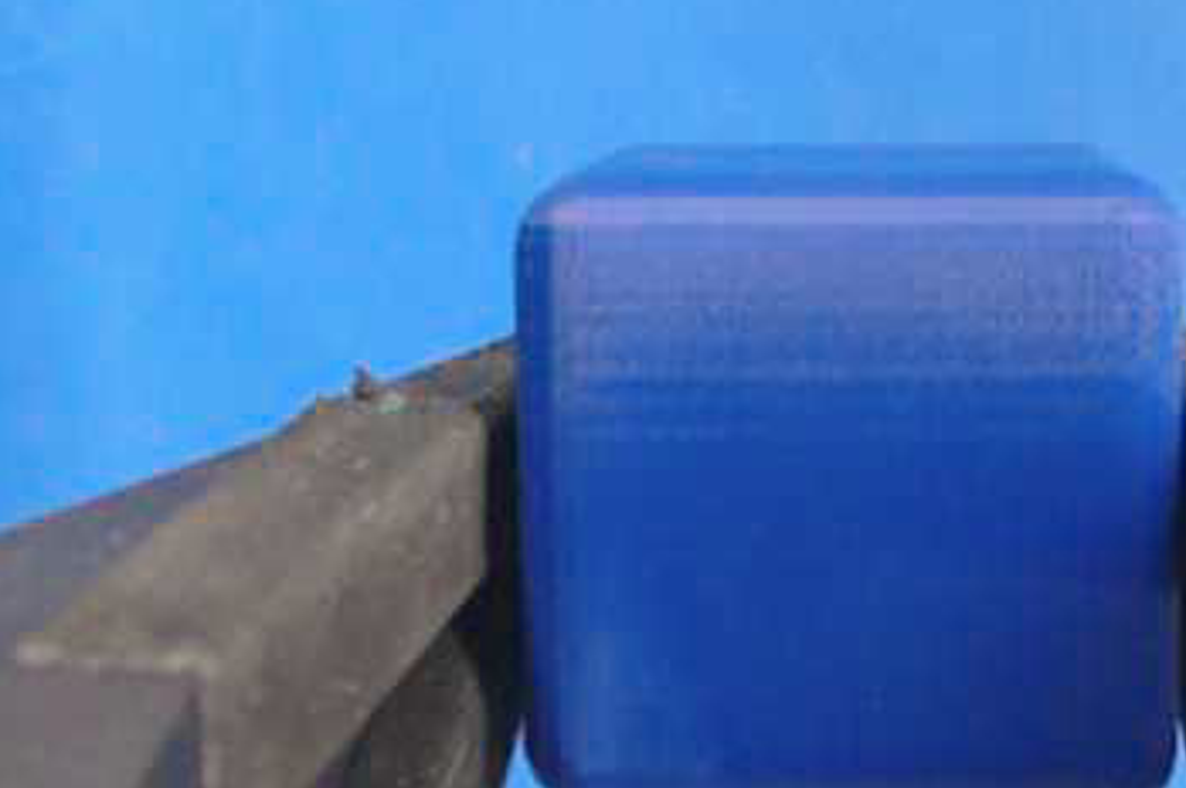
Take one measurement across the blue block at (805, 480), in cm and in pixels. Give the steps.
Actual size ≈ 4.2 cm
Opposite edges: (518, 480), (1180, 480)
Size in pixels = 1180 - 518 = 662 px
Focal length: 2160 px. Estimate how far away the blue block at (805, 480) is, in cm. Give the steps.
Depth = focal length · actual size / size in pixels = 2160 · 4.2 / 662 = 13.7 cm
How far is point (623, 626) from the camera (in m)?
0.136
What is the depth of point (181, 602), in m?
0.103
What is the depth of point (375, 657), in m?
0.121
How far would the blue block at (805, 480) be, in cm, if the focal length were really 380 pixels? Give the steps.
Depth = focal length · actual size / size in pixels = 380 · 4.2 / 662 = 2.4 cm
